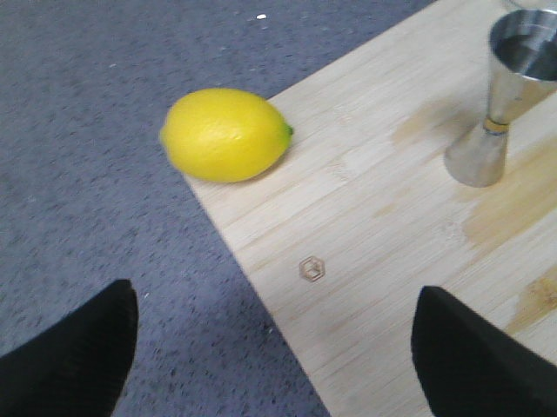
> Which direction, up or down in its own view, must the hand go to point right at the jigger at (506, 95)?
Up.
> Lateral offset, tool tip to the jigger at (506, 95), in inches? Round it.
Right by 5 inches.
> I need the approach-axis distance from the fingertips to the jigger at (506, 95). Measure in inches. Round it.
About 5 inches.
